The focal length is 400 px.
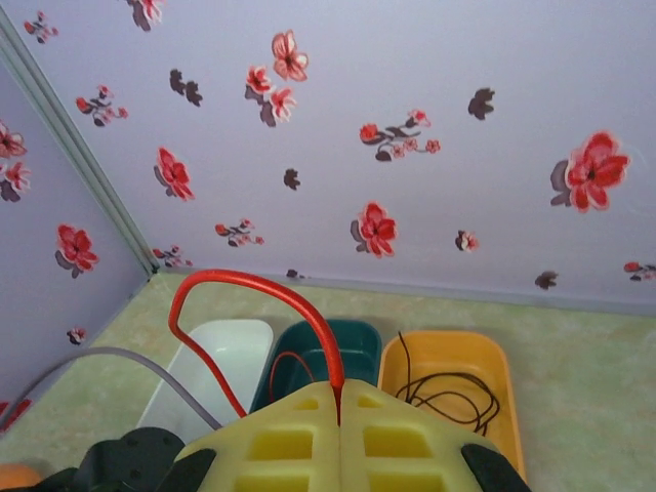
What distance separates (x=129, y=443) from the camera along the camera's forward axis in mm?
297

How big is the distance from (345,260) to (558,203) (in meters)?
0.379

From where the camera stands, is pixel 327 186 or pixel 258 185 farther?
pixel 258 185

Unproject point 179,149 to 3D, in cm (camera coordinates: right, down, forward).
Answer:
(-28.6, -18.5, 75.3)

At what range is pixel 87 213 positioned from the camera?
86.7cm

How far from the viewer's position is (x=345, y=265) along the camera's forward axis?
0.797 m

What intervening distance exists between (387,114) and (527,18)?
7.95 inches

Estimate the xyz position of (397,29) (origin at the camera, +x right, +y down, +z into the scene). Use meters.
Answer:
(0.085, -0.278, 0.506)

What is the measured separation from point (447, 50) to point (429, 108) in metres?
0.076

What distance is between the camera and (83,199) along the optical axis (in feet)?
2.812

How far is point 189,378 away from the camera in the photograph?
2.148 feet

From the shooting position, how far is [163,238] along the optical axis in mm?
944

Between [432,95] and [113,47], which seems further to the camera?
[113,47]

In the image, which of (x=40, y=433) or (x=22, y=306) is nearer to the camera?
(x=40, y=433)

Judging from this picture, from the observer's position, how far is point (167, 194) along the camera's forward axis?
844mm

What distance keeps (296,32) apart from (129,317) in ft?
2.176

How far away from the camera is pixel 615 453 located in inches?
18.14
